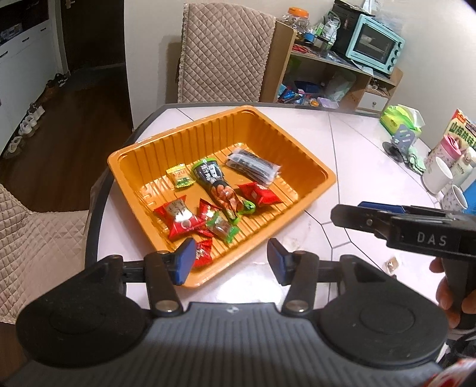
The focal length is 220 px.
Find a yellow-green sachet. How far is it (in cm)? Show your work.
Pixel: (179, 176)
Opposite edges: (172, 181), (188, 172)
Apparent span = √((188 − 172)² + (181 − 172)²) = 18 px
Real span ≈ 2.8 cm
Distance from the camera = focal length × real span / apparent span = 220 × 2.8 / 18 = 34.2 cm
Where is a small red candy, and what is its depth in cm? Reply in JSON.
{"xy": [203, 252], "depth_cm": 26.2}
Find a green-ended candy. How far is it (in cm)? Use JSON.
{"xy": [222, 228], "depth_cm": 29.1}
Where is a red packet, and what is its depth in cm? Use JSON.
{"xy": [257, 193], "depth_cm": 31.9}
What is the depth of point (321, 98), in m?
1.20
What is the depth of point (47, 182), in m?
1.09
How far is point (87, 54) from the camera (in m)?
1.91
